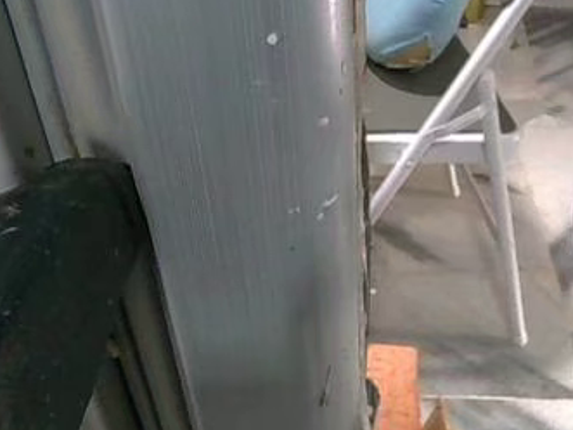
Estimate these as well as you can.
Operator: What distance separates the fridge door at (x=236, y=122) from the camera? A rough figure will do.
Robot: roughly 86 mm
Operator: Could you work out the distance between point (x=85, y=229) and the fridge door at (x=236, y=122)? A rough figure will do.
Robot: roughly 22 mm
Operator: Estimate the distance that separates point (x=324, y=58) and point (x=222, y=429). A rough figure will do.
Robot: roughly 69 mm
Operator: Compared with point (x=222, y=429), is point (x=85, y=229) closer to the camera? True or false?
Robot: true
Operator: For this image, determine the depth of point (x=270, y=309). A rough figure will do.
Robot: roughly 106 mm
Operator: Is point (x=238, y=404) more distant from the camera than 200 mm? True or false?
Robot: false
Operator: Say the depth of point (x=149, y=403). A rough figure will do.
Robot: roughly 128 mm
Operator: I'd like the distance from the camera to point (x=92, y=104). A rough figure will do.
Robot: roughly 93 mm
